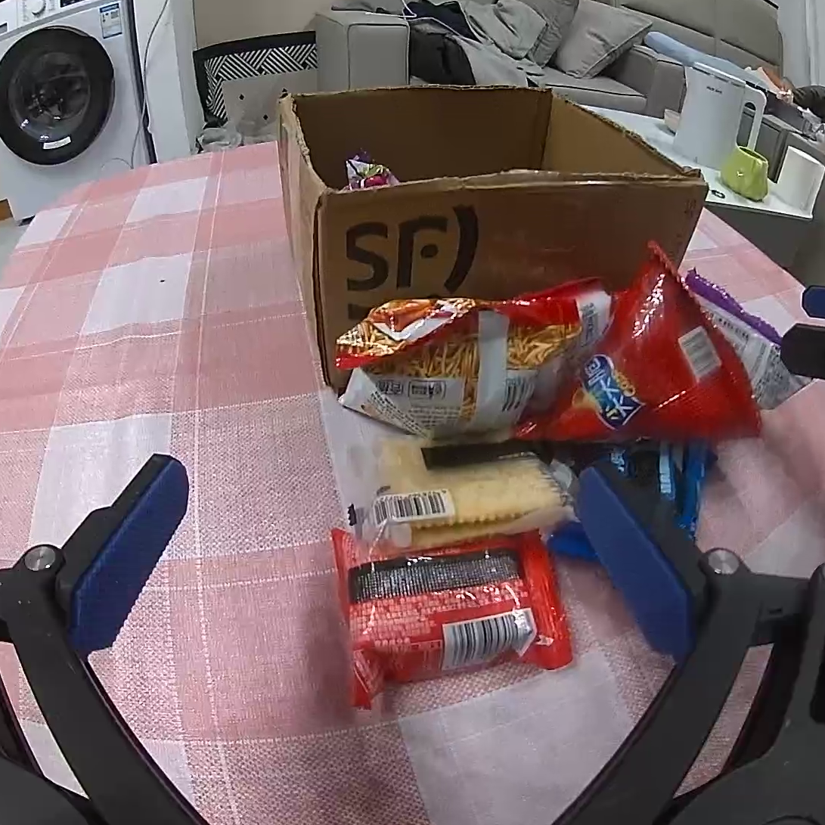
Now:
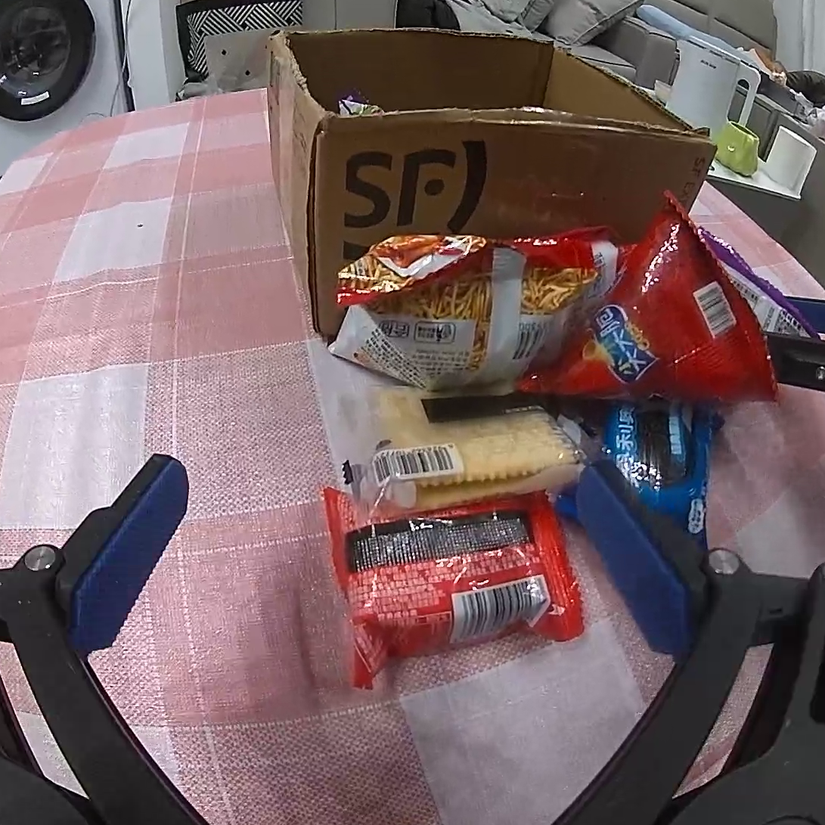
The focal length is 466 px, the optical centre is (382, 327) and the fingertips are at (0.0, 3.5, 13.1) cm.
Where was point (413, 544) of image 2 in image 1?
[409, 579]
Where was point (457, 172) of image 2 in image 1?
[449, 236]
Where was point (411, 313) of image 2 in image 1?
[405, 373]
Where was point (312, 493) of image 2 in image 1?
[322, 533]
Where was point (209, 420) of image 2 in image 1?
[228, 466]
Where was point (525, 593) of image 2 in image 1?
[512, 624]
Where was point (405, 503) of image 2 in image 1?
[401, 543]
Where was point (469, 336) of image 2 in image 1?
[459, 393]
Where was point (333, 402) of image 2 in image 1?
[342, 451]
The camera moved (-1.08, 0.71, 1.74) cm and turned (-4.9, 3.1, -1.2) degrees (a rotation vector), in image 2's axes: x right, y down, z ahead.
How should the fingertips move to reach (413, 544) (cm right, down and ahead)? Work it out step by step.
Match in image 1: (409, 579)
Lens distortion: noticeable, but triangulation still works here
Without the rotation = (409, 579) rotated by (4.9, -3.1, 1.2) degrees = (379, 530)
Shift in x = 379 - 413 = -34 px
Pixels from centre = 379 - 382 = -3 px
Depth = (focal length × move right - pixels from centre × move ahead) / shift = (466 × (-1.08) - (-3) × 1.74) / (-34) = (-503.28 - (-5.22)) / (-34) = -498.06 / (-34) = 14.6 cm
Right of the camera ≈ 1.1 cm
Down from the camera ≈ 7.4 cm
From the fingertips = (right, down, depth) - fingertips = (1.1, 7.4, 14.6) - (0.0, 3.5, 13.1) = (1.1, 3.9, 1.5) cm
Would the fingertips close on that exact spot? no
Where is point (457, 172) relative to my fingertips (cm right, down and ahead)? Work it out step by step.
Match in image 1: (449, 236)
Lens distortion: small
Without the rotation = (449, 236) rotated by (4.9, -3.1, 1.2) degrees = (427, 196)
Shift in x = 427 - 457 = -30 px
Pixels from centre = 427 - 382 = 45 px
Depth = (focal length × move right - pixels from centre × move ahead) / shift = (466 × (-1.08) - 45 × 1.74) / (-30) = (-503.28 - 78.3) / (-30) = -581.58 / (-30) = 19.4 cm
Right of the camera ≈ 3.3 cm
Down from the camera ≈ -6.8 cm
From the fingertips = (right, down, depth) - fingertips = (3.3, -6.8, 19.4) - (0.0, 3.5, 13.1) = (3.3, -10.3, 6.3) cm
Would the fingertips close on that exact spot? no
